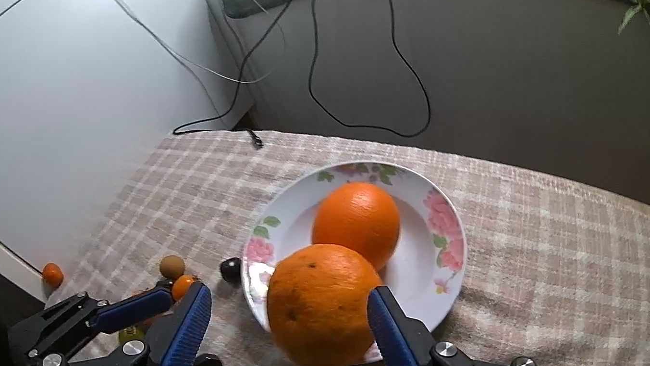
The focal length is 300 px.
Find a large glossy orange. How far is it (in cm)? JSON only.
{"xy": [358, 217], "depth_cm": 19.4}
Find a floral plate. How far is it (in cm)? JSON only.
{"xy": [424, 269], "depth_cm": 20.5}
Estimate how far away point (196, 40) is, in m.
0.54
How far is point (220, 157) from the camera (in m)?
0.41
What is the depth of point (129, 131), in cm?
47.1
